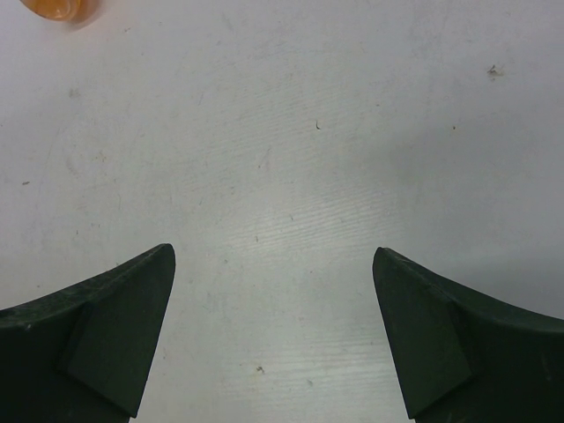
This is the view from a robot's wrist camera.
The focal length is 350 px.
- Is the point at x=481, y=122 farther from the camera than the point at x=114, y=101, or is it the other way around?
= point at x=114, y=101
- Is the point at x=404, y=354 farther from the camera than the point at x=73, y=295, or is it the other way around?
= point at x=404, y=354
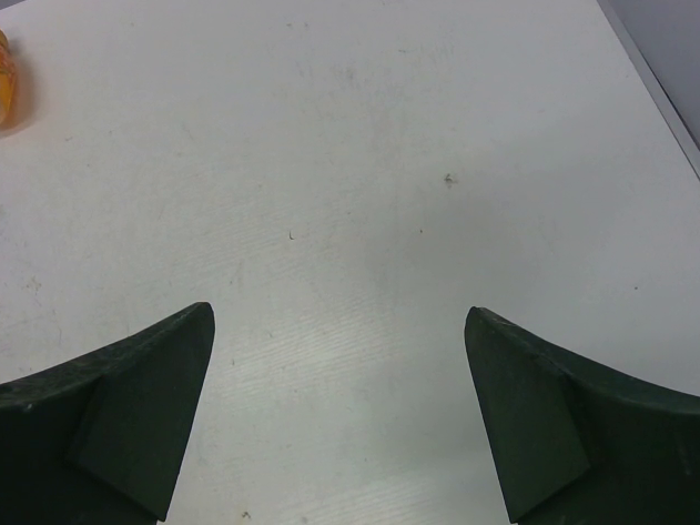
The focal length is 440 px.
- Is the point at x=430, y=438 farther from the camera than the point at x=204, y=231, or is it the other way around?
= point at x=204, y=231
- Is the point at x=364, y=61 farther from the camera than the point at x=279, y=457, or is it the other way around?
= point at x=364, y=61
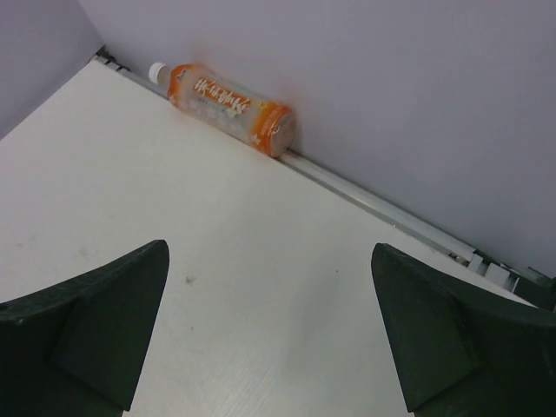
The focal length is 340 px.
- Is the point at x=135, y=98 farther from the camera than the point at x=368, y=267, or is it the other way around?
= point at x=135, y=98
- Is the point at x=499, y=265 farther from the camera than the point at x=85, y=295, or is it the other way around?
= point at x=499, y=265
